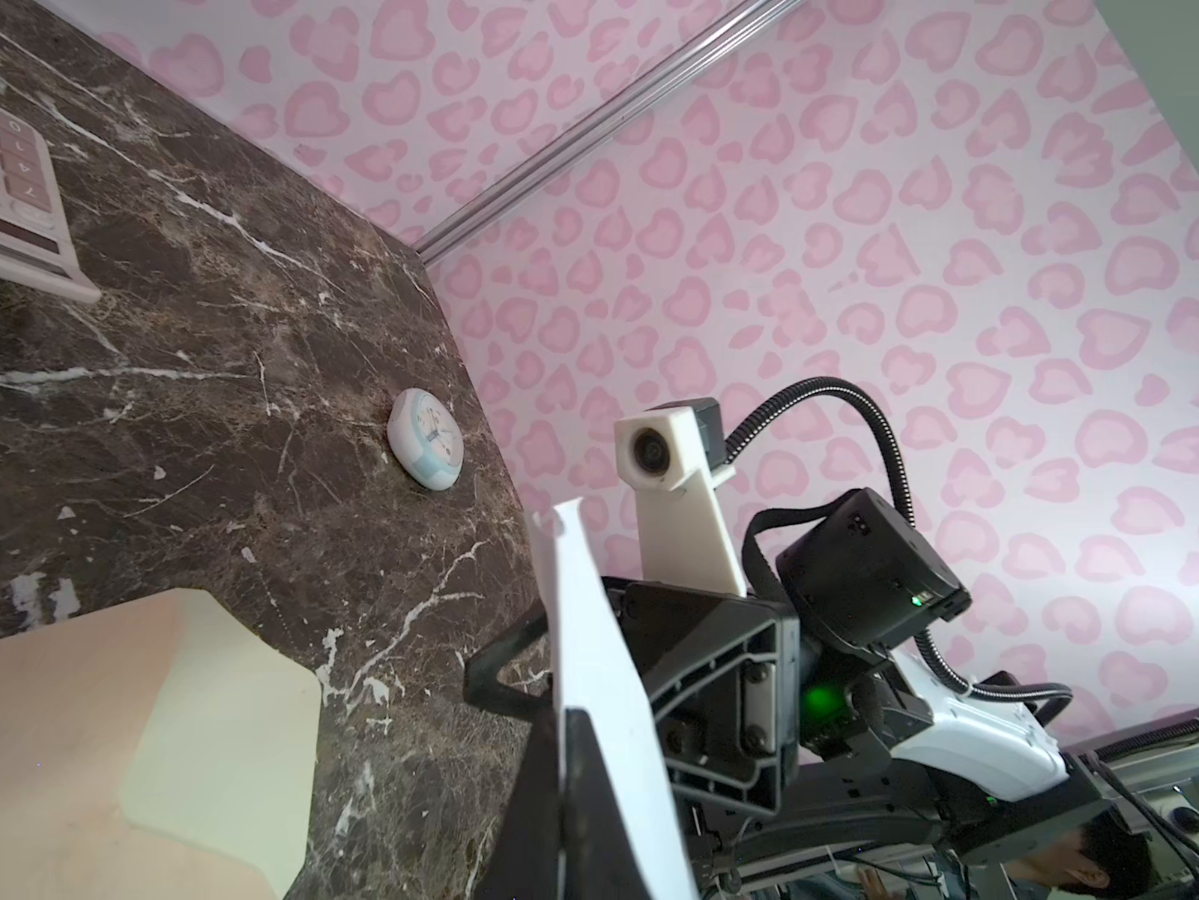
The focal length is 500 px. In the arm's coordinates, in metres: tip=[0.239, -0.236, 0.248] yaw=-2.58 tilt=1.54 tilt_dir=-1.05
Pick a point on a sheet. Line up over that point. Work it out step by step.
Sheet: at (596, 664)
Going straight down, the gripper lands: below the picture
Error right in the picture ~ 0.002 m
Error up in the picture ~ 0.014 m
Picture right, in the arm's axes = (cos(yaw), sin(yaw)) = (cos(-2.58), sin(-2.58)) = (-0.846, -0.533)
Picture up, in the arm's axes = (-sin(yaw), cos(yaw)) = (0.533, -0.846)
Move = error right * picture right + error up * picture up = 0.002 * (-0.846, -0.533) + 0.014 * (0.533, -0.846) = (0.006, -0.013) m
Goal = tip + move = (0.239, -0.236) + (0.006, -0.013) = (0.245, -0.249) m
Length of the move = sqrt(0.006**2 + (-0.013)**2) = 0.014 m
Already lined up (within 0.02 m)? 0.014 < 0.02, so yes
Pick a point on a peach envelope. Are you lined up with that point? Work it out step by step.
Peach envelope: at (13, 739)
Going straight down, the gripper lands: below the picture
Error right in the picture ~ -0.024 m
Error up in the picture ~ 0.065 m
Picture right, in the arm's axes = (cos(yaw), sin(yaw)) = (cos(-2.58), sin(-2.58)) = (-0.846, -0.533)
Picture up, in the arm's axes = (-sin(yaw), cos(yaw)) = (0.533, -0.846)
Move = error right * picture right + error up * picture up = -0.024 * (-0.846, -0.533) + 0.065 * (0.533, -0.846) = (0.055, -0.042) m
Goal = tip + move = (0.239, -0.236) + (0.055, -0.042) = (0.294, -0.278) m
Length of the move = sqrt(0.055**2 + (-0.042)**2) = 0.069 m
Lined up (within 0.02 m)? 0.069 >= 0.02, so no
